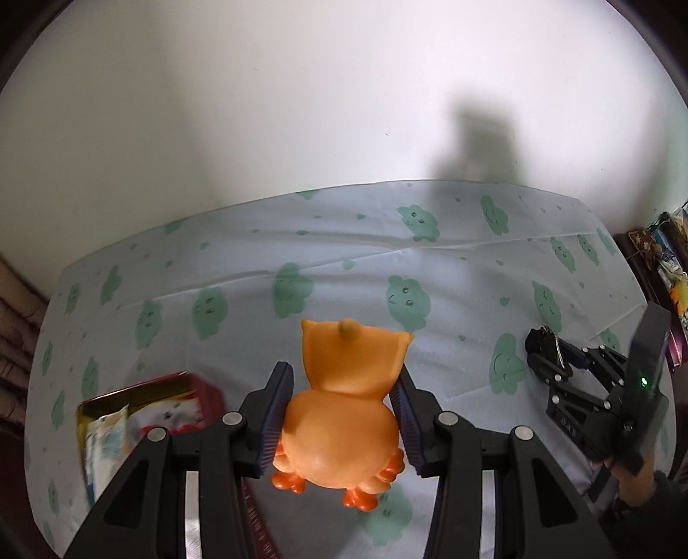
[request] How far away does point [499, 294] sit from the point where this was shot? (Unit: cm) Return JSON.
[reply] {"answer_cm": 26}
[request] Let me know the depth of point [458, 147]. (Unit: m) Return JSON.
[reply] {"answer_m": 0.30}
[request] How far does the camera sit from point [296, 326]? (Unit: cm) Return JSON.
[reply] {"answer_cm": 25}
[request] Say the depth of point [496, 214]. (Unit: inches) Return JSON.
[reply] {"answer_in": 13}
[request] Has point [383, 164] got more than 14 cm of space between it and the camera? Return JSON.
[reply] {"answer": true}
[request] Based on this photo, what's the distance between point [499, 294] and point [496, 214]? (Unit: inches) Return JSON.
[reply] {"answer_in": 6}
